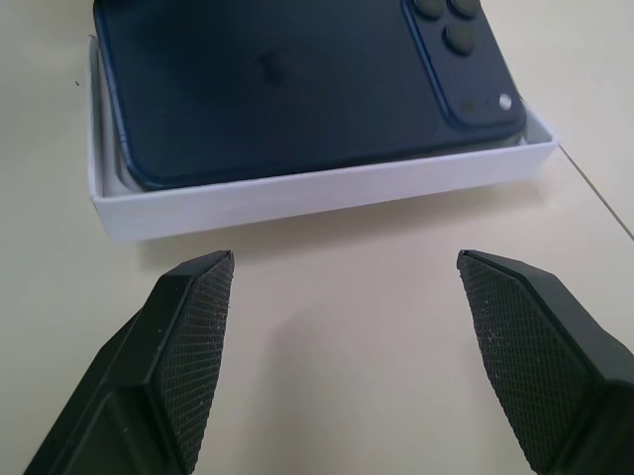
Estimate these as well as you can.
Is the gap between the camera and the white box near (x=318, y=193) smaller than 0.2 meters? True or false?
true
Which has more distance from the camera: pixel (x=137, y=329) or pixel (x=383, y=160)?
pixel (x=383, y=160)
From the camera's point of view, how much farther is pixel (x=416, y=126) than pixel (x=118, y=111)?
approximately 0.027 meters
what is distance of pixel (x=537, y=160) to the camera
approximately 0.182 meters
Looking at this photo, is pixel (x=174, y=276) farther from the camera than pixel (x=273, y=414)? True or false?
false
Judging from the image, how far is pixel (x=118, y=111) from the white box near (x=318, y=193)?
approximately 0.073 meters
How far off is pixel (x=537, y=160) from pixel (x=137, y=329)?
approximately 0.186 meters
